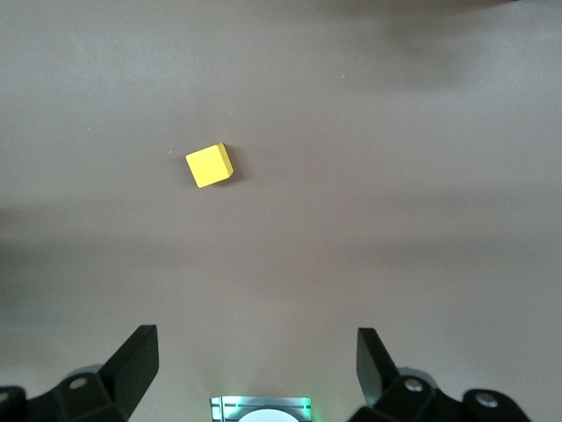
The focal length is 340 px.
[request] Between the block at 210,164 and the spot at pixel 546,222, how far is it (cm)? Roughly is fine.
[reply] 54 centimeters
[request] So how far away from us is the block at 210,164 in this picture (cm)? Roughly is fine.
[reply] 48 centimeters
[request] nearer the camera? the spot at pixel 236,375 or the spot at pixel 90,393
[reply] the spot at pixel 90,393
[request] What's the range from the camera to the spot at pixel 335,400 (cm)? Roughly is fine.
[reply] 66 centimeters
